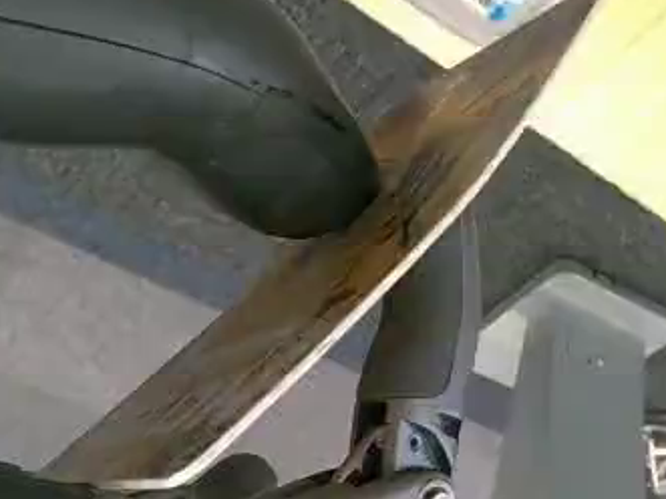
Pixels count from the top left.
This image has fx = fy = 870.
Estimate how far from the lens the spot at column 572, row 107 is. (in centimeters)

Depth: 23.5 cm.

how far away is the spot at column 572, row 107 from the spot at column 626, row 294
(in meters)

Around 1.249 m, point to point.

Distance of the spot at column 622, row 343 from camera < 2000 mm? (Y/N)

Y.

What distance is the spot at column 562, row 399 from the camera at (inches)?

Roughly 52.9 in from the viewpoint.

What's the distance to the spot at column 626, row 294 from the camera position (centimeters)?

Maybe 140.7 cm.

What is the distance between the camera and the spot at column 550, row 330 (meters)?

It's roughly 1.412 m from the lens.

